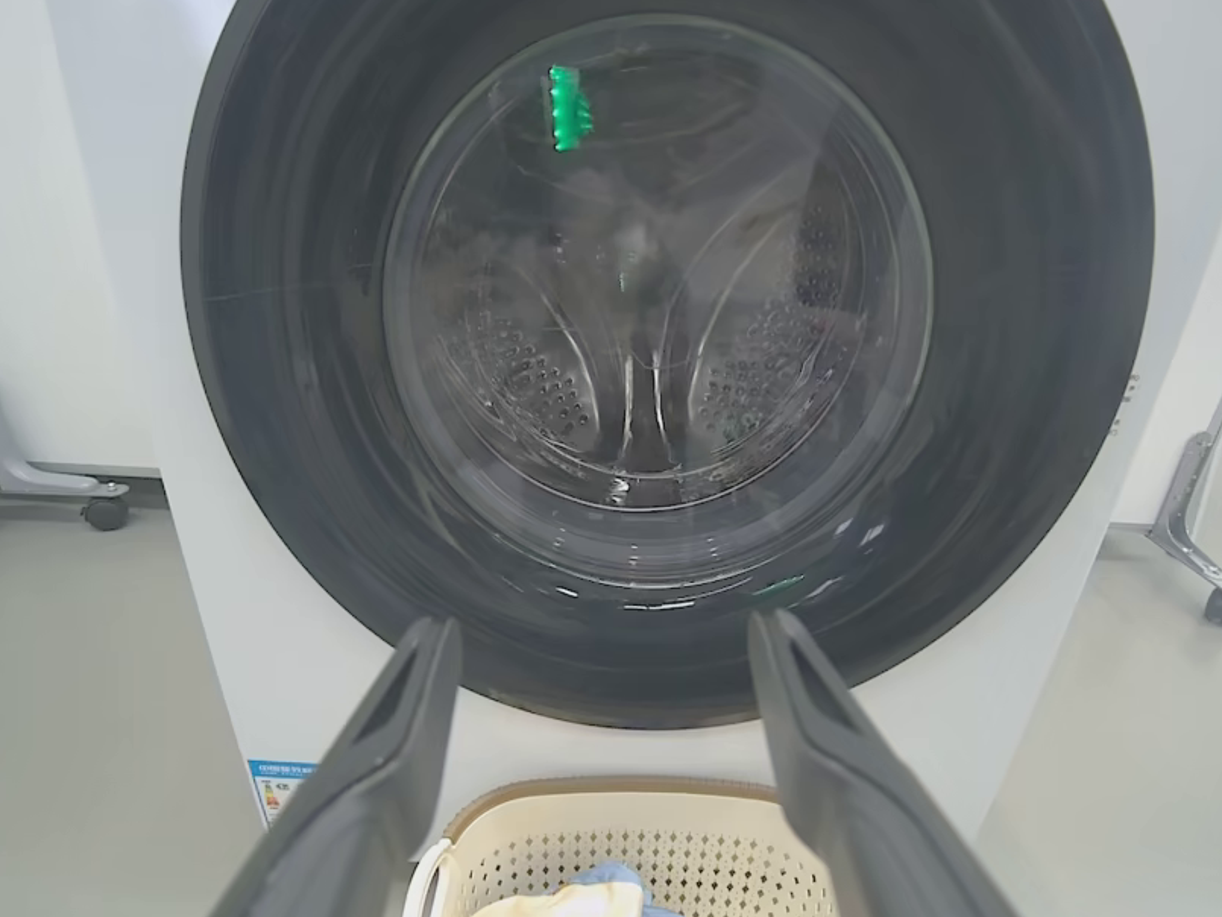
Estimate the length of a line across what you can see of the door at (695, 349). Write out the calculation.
Physical size: about 47.4 cm
Endpoints: (195, 349), (1136, 349)
Apparent size = 1136 - 195 = 941 px
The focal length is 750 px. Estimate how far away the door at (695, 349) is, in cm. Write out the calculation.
Depth = focal length * physical size / apparent size = 750 * 47.4 / 941 = 37.8 cm
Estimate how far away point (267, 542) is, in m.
0.469
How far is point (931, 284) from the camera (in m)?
0.376
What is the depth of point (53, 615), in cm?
93.0
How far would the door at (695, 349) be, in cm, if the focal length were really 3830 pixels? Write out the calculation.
Depth = focal length * physical size / apparent size = 3830 * 47.4 / 941 = 192.9 cm
